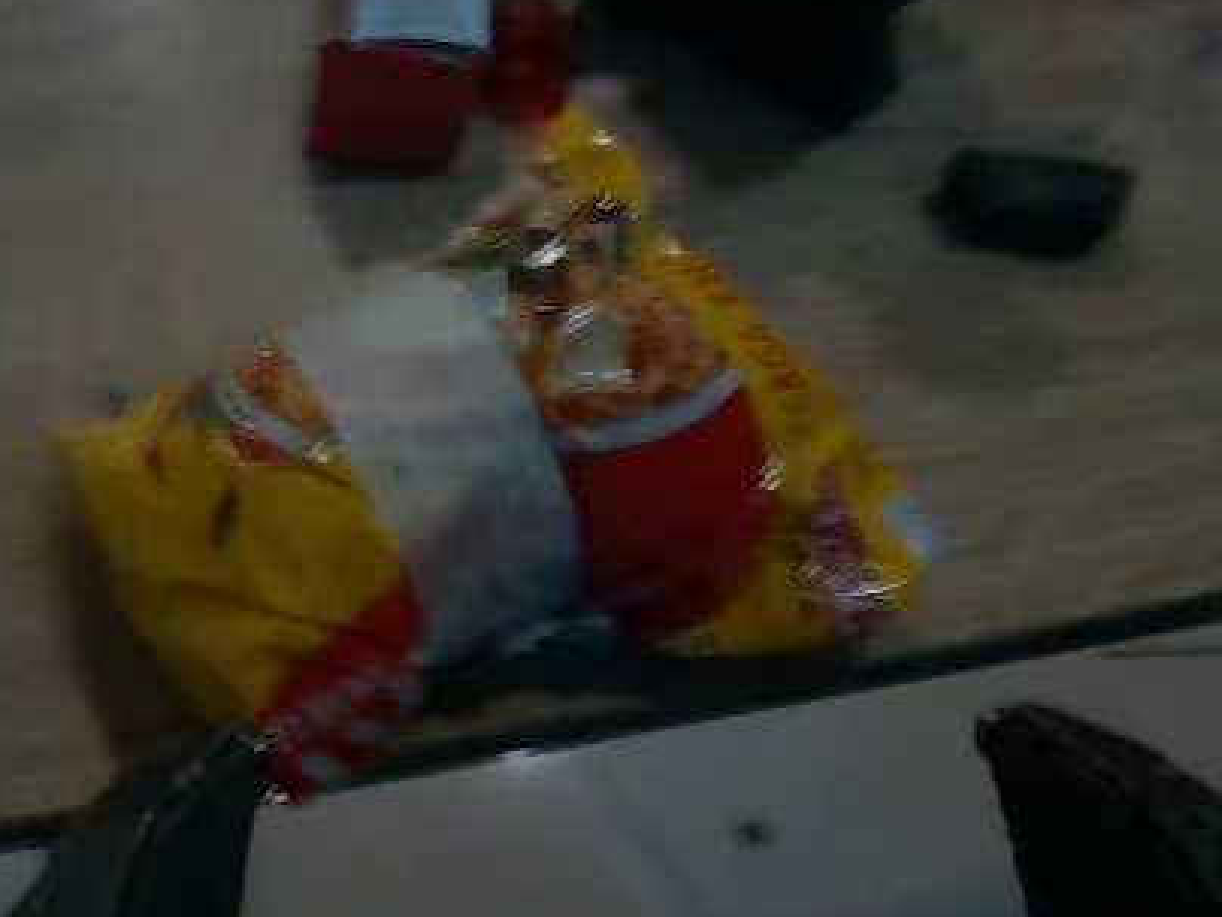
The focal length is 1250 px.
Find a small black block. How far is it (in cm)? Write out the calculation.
Pixel: (1032, 198)
Edge pixels: (930, 194), (1122, 216)
Span in the image = √((1122 − 930)² + (216 − 194)²) = 193 px
Physical span ≈ 4.4 cm
Depth = focal length × physical span / span in the image = 1250 × 4.4 / 193 = 28.5 cm
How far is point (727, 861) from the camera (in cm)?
96.8
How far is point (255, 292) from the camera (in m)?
0.292
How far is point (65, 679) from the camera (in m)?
0.213
